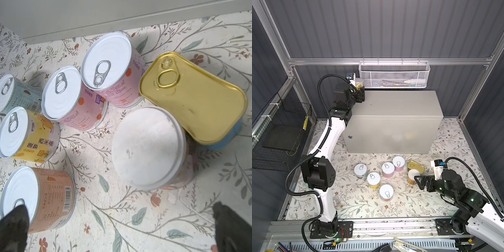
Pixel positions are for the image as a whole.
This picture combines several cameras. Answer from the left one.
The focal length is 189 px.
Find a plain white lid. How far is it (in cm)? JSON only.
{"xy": [150, 148], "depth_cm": 15.3}
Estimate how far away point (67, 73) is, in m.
0.27
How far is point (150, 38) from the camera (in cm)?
28.7
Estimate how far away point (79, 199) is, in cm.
26.1
